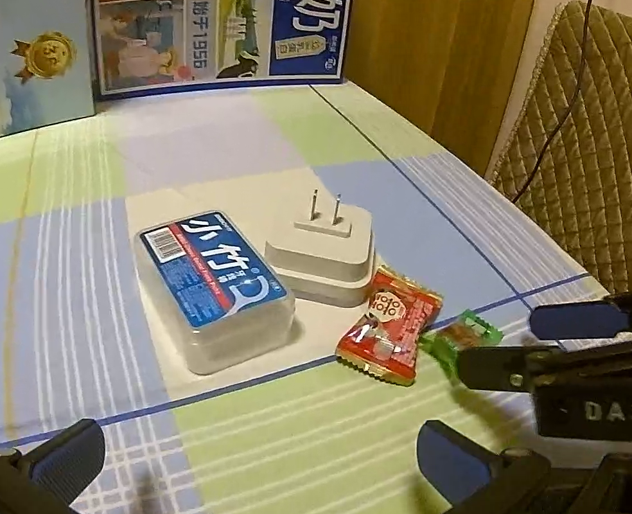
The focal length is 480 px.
1. What is the depth value of pixel <575, 76>?
67.0 centimeters
2. depth from camera for pixel <218, 371>
21.9 centimeters
3. Measure the straight-line distance from pixel <534, 191> to pixel <210, 466>.
77.5 centimeters
4. How do pixel <564, 81> and pixel <57, 22> compare, which is closer to the camera?
Pixel <57, 22>
